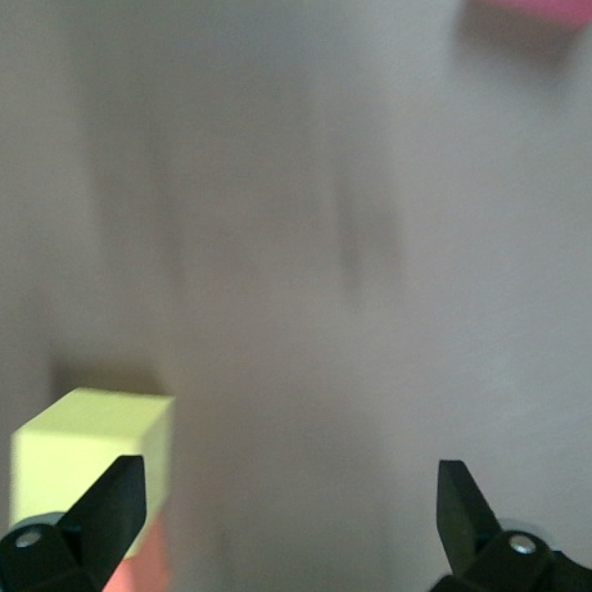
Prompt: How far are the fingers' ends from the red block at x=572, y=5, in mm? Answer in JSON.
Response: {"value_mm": 238}

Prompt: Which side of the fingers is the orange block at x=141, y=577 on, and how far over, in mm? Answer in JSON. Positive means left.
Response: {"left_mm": 87}

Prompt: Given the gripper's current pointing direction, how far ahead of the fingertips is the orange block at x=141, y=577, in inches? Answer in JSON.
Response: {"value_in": 3.6}

